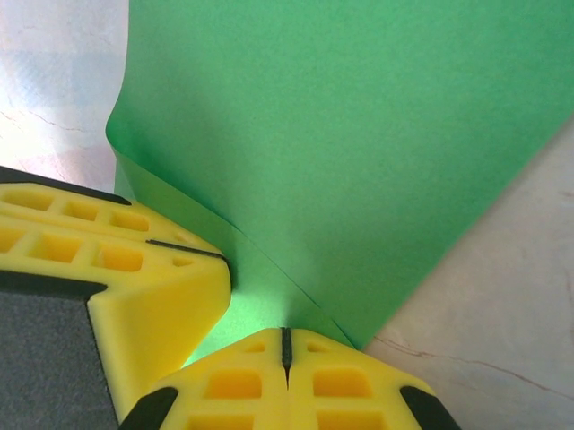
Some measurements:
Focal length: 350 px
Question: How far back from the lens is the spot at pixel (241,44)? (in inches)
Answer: roughly 3 in

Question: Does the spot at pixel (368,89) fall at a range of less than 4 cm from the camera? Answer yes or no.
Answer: no

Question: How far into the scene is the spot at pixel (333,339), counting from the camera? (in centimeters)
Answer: roughly 8 cm

